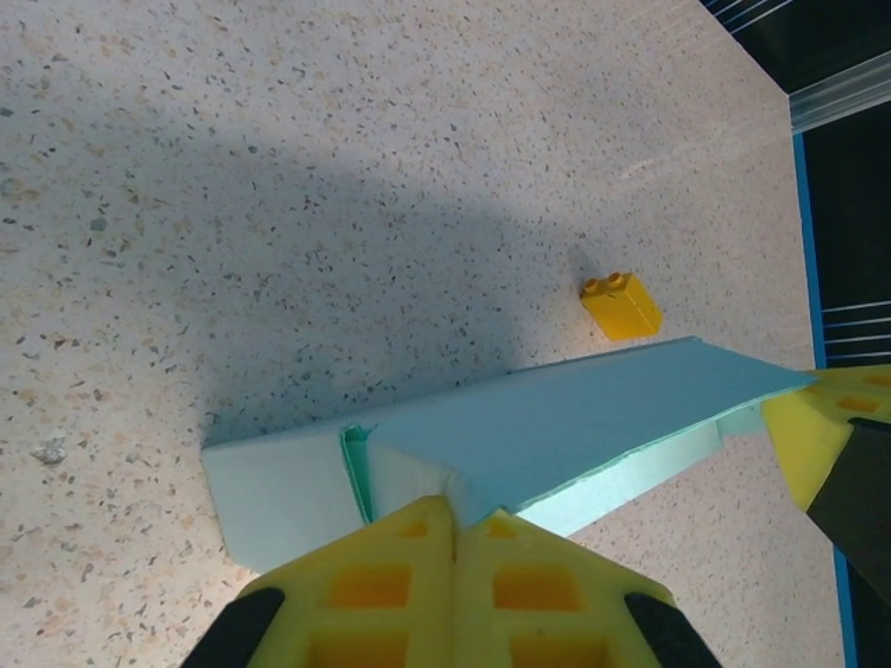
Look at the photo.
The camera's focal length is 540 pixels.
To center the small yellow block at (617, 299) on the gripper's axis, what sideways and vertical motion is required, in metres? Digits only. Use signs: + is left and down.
-0.093, 0.051
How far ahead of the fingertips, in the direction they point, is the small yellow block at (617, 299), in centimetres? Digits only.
21.9
